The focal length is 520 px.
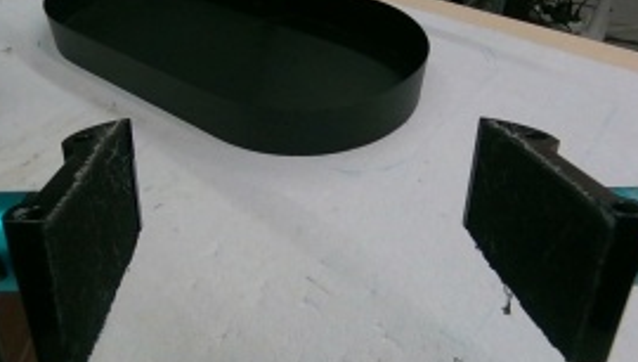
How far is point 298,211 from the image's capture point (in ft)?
0.806

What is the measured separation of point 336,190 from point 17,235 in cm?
19.4

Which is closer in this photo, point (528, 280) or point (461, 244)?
point (528, 280)

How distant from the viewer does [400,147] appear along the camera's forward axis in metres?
0.285

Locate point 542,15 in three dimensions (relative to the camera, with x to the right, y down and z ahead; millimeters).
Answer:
(759, -569, 1855)

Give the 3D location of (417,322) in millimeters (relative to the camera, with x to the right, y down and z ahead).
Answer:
(37, 55, 203)

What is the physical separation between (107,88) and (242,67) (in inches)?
3.56

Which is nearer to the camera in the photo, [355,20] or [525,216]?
[525,216]

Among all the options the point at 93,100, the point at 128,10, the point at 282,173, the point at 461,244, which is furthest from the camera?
the point at 128,10

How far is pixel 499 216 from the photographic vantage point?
0.347ft

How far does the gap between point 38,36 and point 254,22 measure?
16.8cm

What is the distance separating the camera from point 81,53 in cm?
33.0

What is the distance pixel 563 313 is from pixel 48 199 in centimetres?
8.4

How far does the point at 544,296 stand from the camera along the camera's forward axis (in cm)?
9.2

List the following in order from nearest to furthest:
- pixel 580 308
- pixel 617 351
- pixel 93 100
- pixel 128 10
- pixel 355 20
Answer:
pixel 580 308 < pixel 617 351 < pixel 93 100 < pixel 355 20 < pixel 128 10

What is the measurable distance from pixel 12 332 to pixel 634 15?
2.257m

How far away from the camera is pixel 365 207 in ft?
0.818

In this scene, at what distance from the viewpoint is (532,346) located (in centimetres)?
19.8

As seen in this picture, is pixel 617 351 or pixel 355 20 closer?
pixel 617 351

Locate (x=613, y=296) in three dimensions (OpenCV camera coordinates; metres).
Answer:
(0.043, 0.017, 0.080)

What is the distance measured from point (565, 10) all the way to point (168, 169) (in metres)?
1.928

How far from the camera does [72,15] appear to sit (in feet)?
1.301

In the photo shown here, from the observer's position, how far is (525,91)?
33.2 cm
